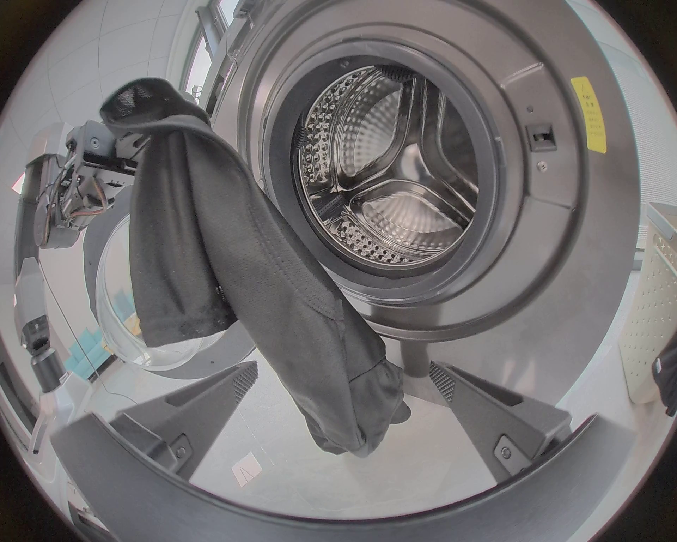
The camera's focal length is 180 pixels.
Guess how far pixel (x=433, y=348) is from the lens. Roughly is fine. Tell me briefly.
9 inches from the camera.
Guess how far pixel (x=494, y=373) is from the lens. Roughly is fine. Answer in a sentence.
It's roughly 7 inches from the lens.
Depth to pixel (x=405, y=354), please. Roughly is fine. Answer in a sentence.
It's roughly 11 inches from the lens.
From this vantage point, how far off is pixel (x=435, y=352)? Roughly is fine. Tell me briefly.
Roughly 10 inches from the viewpoint.
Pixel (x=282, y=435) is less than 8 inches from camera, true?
No
